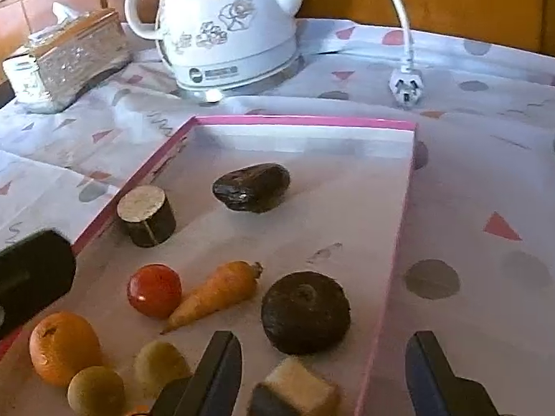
Suppose a pointer is wrongly resting on the carrot instead of the orange at (63, 342). To fix it, should it slide left or right in the picture? Answer in JSON.
Answer:
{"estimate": "left"}
Viewed upside down, would the carrot look lower in the photo than the white kettle? Answer in JSON.
Answer:
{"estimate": "no"}
In a depth image where larger numbers mean farther from the camera, which would have the larger value, the carrot or the white kettle? Answer in JSON.
Answer:
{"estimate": "the white kettle"}
A person facing toward the camera: which side of the orange at (63, 342) is the white kettle on for them, right or left? Answer in JSON.
Answer:
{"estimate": "left"}
With two side-by-side cameras at this spot, which would have the bigger pixel offset between views: the white kettle or the carrot? Answer in JSON.
Answer:
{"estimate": "the carrot"}
Looking from the bottom of the picture upward, is the white kettle seen earlier than the carrot? Answer in JSON.
Answer:
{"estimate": "no"}
